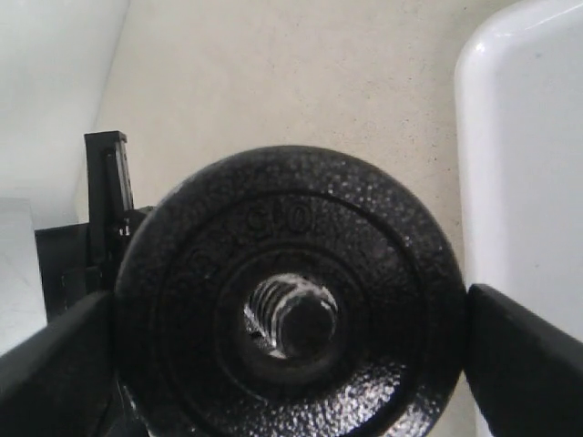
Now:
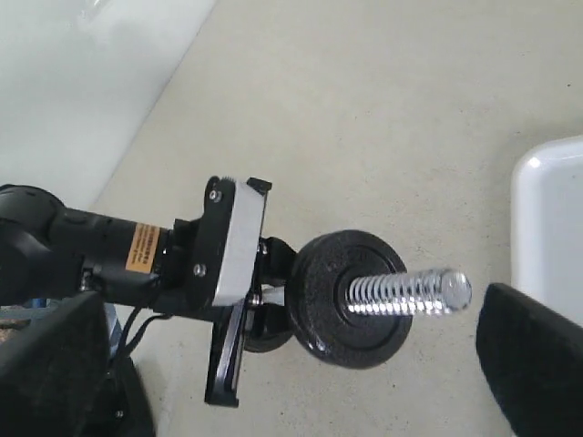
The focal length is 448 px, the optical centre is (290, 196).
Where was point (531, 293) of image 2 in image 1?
[489, 228]
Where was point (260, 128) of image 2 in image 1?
[198, 72]
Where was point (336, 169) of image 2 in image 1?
[271, 104]
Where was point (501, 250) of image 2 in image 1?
[451, 175]
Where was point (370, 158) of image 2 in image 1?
[303, 83]
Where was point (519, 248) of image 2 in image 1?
[470, 170]
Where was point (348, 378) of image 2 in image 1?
hidden
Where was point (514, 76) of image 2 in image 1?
out of view
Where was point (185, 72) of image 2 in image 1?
[131, 24]
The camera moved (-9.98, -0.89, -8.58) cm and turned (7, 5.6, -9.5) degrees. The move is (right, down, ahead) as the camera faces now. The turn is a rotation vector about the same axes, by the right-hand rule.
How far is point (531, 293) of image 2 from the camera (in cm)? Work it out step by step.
Match in image 1: (489, 228)
Lens distortion: small
Without the rotation = (489, 228) rotated by (-7, -5.6, 9.5) degrees = (430, 310)
Disparity in x = 430 − 531 = -101 px
Pixels from centre = 430 − 290 = 140 px
Depth = (focal length × move right − pixels from centre × move ahead) ÷ disparity = (448 × (-9.98) − 140 × (-8.58)) ÷ (-101) = (-4471.04 − (-1201.2)) ÷ (-101) = -3269.84 ÷ (-101) = 32.4 cm
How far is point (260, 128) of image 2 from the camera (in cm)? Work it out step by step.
Match in image 1: (198, 72)
Lens distortion: small
Without the rotation = (198, 72) rotated by (-7, -5.6, 9.5) degrees = (172, 110)
Disparity in x = 172 − 260 = -88 px
Pixels from centre = 172 − 290 = -118 px
Depth = (focal length × move right − pixels from centre × move ahead) ÷ disparity = (448 × (-9.98) − (-118) × (-8.58)) ÷ (-88) = (-4471.04 − 1012.44) ÷ (-88) = -5483.48 ÷ (-88) = 62.3 cm
